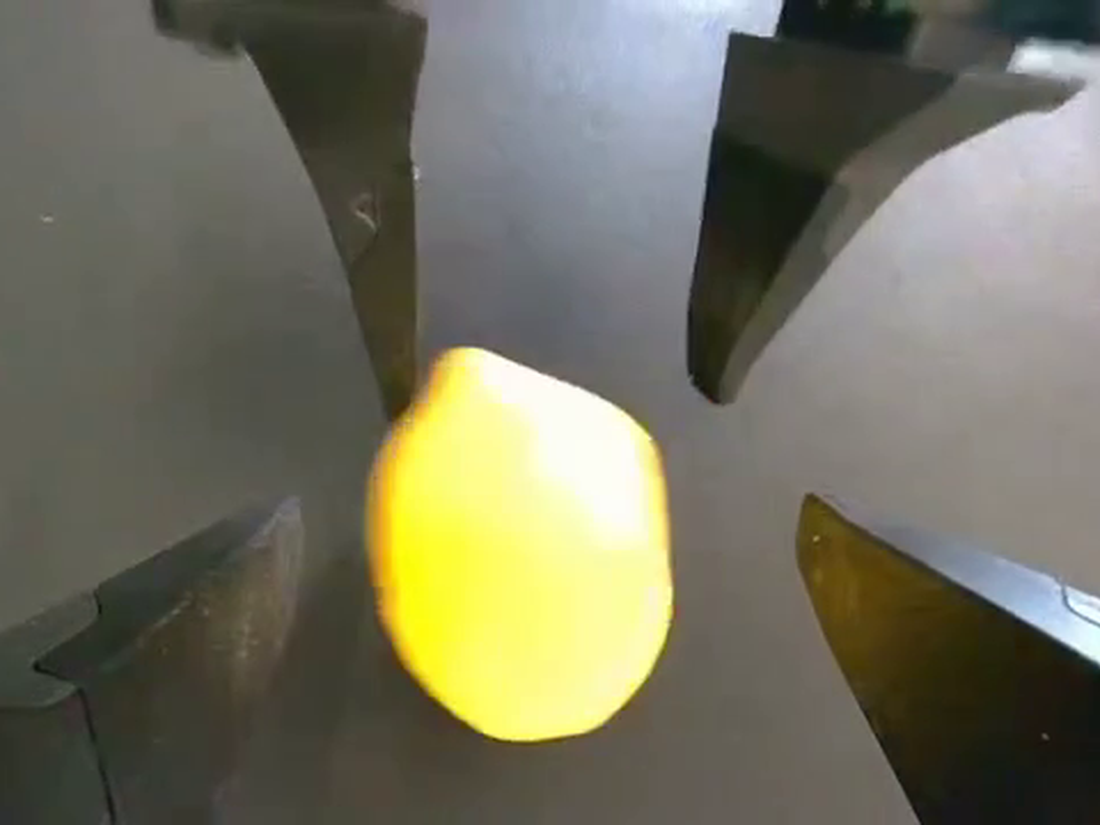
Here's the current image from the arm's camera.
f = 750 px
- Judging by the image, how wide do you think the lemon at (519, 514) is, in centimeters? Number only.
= 4.7
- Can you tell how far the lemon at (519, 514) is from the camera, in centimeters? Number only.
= 11.0
